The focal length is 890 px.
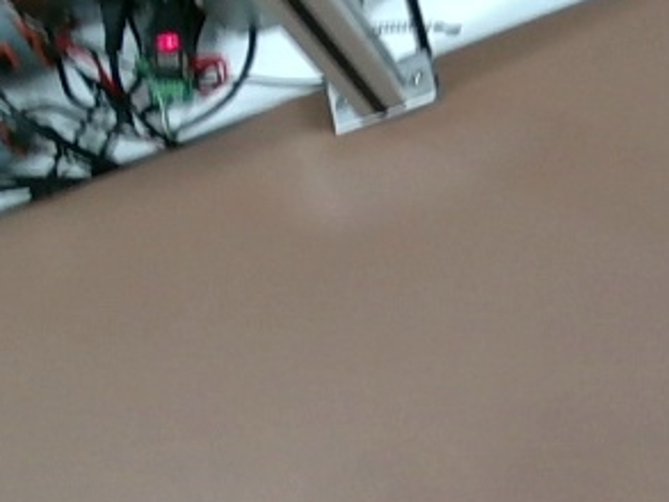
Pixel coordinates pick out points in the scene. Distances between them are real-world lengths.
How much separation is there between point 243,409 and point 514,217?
0.234 m

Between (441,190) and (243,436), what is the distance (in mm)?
223

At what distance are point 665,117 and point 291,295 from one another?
0.946 feet

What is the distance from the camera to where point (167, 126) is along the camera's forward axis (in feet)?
2.430

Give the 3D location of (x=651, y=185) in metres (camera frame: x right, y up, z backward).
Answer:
(0.208, 0.043, -0.561)

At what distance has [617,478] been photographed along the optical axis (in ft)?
1.691

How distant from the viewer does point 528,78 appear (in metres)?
0.621

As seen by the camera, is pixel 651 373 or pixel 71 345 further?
pixel 71 345

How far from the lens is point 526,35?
0.632 metres

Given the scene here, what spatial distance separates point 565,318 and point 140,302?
0.327 meters

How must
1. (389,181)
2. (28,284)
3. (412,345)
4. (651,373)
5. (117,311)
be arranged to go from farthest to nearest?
(28,284), (117,311), (389,181), (412,345), (651,373)

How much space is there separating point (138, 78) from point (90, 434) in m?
0.287

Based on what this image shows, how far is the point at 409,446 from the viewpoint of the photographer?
57.7 cm

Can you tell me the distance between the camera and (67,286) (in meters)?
0.734

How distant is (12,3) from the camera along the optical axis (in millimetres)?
798

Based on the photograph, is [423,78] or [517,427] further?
[423,78]

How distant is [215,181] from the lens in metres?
0.704

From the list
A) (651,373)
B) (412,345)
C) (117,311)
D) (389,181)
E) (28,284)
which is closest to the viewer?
(651,373)

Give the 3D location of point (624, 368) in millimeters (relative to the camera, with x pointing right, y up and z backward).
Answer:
(182, -74, -534)

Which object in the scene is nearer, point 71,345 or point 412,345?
point 412,345

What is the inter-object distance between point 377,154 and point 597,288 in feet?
0.631

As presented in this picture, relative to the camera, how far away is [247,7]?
72.8 cm

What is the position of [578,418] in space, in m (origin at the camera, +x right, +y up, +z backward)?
(0.154, -0.106, -0.536)
